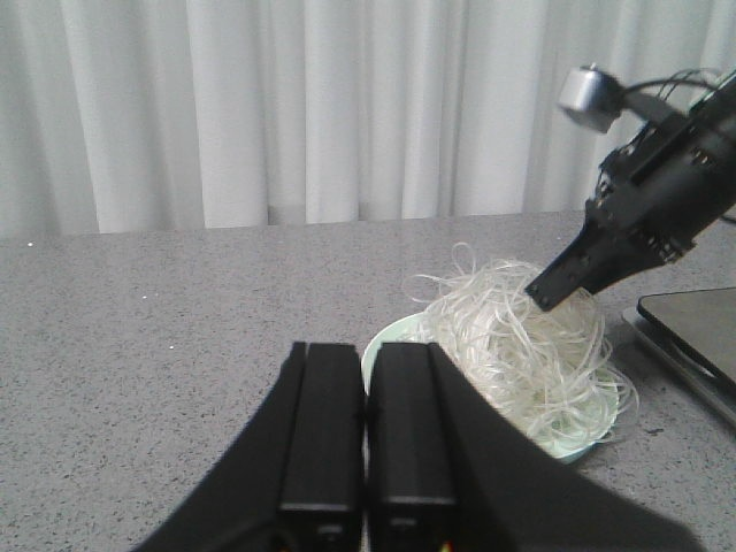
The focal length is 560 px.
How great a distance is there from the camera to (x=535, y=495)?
0.218 feet

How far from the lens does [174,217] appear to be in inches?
31.20

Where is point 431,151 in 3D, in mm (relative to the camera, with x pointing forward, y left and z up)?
(772, -86, 136)

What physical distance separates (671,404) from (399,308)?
0.810 ft

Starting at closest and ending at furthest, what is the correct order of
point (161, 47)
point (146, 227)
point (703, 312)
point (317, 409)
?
point (317, 409) < point (703, 312) < point (161, 47) < point (146, 227)

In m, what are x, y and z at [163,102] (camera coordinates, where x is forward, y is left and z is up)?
(0.728, 0.263, 0.189)

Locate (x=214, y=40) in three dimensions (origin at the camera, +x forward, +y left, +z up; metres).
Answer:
(0.678, 0.184, 0.250)

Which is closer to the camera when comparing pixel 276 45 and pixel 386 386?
pixel 386 386

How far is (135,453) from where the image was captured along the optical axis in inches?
15.01

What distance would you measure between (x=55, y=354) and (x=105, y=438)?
134 mm

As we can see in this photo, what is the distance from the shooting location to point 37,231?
76.0 cm

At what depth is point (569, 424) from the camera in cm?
39.5

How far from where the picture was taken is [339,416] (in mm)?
89

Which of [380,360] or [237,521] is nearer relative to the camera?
[237,521]

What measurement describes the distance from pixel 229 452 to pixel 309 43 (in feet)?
2.24

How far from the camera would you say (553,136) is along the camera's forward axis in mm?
803

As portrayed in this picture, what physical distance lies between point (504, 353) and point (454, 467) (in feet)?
1.06

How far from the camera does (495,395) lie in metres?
0.38

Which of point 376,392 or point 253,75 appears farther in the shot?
point 253,75

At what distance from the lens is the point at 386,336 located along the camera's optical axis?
483 millimetres

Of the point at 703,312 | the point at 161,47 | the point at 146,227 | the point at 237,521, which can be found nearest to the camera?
the point at 237,521

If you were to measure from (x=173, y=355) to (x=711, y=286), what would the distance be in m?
0.56

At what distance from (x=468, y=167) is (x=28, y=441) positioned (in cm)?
60.6
